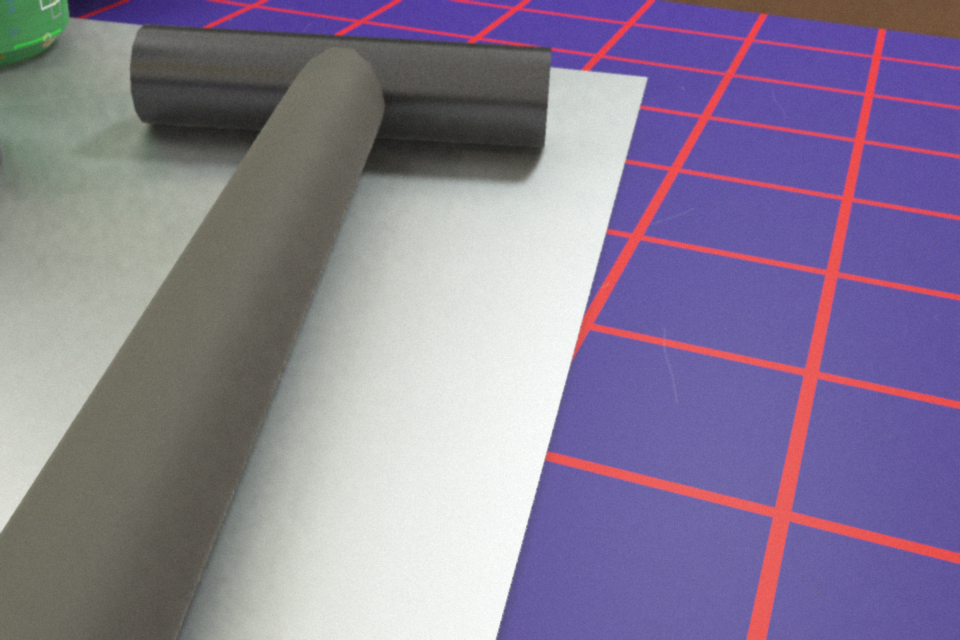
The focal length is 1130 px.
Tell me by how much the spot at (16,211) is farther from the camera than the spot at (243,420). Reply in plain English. 96 mm farther.
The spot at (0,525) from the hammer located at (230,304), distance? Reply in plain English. Best guess: 47 mm.
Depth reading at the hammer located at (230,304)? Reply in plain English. It's about 181 mm away.
